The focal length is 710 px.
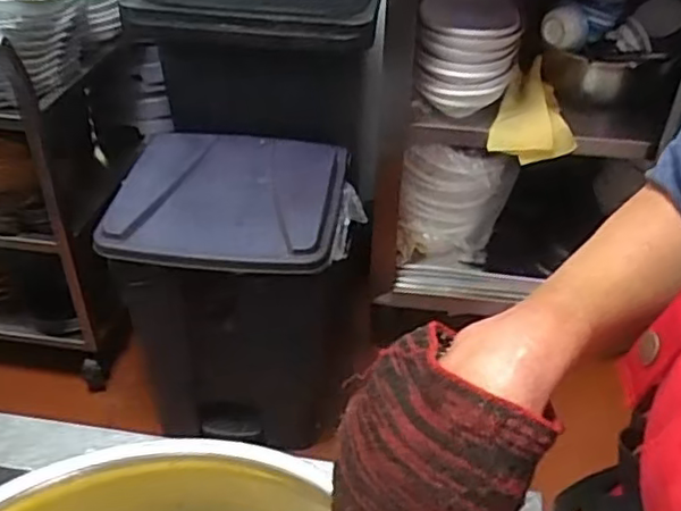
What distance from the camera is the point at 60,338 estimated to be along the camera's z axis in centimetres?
154.7

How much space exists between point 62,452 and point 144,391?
110.3 centimetres

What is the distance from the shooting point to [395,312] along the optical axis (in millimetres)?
1646

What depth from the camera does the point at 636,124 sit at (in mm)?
1499

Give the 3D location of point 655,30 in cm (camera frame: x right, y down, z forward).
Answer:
(63.3, -45.3, 140.3)

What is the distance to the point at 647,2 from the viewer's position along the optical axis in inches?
55.51

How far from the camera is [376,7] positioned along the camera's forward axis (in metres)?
1.20

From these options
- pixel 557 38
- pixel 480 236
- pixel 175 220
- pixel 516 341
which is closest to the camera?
pixel 516 341

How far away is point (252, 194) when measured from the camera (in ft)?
4.10

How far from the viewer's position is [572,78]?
149.1cm

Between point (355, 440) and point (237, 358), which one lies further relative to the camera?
point (237, 358)

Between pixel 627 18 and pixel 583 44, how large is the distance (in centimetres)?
9.5

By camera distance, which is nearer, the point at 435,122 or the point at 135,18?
the point at 135,18

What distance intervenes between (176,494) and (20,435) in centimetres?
19.0

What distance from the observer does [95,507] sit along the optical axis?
0.46 metres

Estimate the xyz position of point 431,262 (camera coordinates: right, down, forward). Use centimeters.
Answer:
(21.4, 1.7, 165.1)

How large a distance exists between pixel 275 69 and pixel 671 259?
3.378 feet

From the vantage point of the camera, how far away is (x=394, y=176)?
1553mm

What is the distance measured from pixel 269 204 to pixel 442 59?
1.416 ft

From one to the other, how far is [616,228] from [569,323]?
0.275 ft

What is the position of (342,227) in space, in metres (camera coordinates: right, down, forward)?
(0.003, -0.050, 1.289)

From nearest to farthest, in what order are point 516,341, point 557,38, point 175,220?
point 516,341, point 175,220, point 557,38

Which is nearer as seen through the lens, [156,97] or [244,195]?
[244,195]
